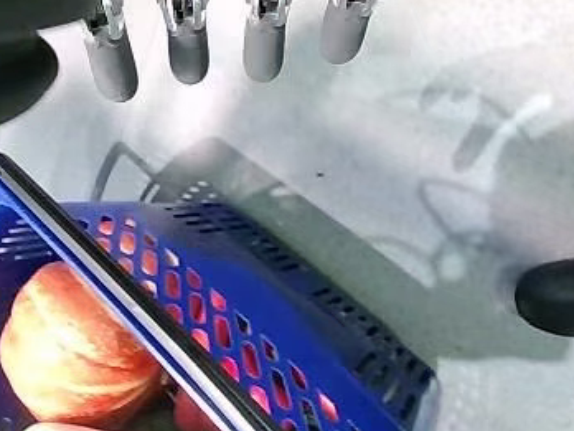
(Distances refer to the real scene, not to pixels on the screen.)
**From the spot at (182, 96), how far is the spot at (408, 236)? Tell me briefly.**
Approximately 14.9 in.

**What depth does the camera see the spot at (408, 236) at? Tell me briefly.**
Its depth is about 25.5 in.

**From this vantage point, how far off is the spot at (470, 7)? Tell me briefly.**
That's 23.5 in.

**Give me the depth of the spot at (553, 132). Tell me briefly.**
Looks like 22.8 in.

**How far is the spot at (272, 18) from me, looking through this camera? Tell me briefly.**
It's 6.6 in away.

